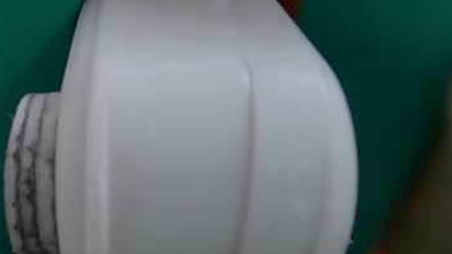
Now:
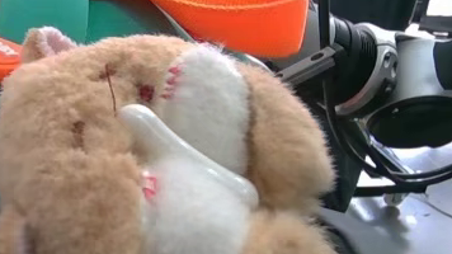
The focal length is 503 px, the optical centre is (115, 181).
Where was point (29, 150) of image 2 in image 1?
moved
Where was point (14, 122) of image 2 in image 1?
moved
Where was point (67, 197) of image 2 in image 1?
moved
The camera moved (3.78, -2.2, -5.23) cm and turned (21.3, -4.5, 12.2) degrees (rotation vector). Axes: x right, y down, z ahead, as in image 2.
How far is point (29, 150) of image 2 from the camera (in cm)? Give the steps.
Same point in image 1: it moved, so can't triangulate
Depth by eye ~ 7.8 cm
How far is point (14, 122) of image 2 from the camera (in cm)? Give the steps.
Same point in image 1: it moved, so can't triangulate
Depth by eye ~ 8.0 cm
